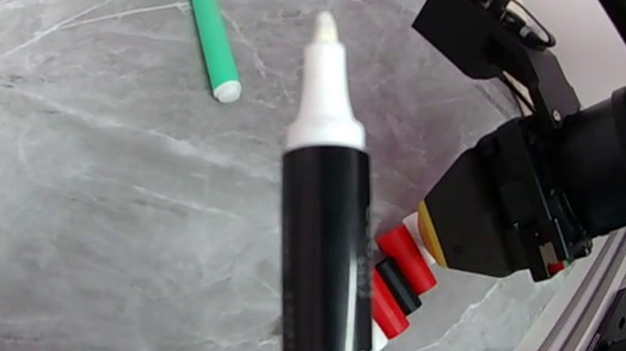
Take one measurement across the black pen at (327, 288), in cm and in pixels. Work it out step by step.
Real size ≈ 1.3 cm
Edges: (282, 288), (370, 288)
Size in the image = 370 - 282 = 88 px
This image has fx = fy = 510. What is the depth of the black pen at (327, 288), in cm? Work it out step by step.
Distance from the camera = focal length · real size / size in the image = 510 · 1.3 / 88 = 7.5 cm
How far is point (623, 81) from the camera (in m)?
0.496
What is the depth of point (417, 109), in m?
0.341
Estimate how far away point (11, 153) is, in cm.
19.4
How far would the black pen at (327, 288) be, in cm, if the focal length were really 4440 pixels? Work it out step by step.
Distance from the camera = focal length · real size / size in the image = 4440 · 1.3 / 88 = 65.6 cm
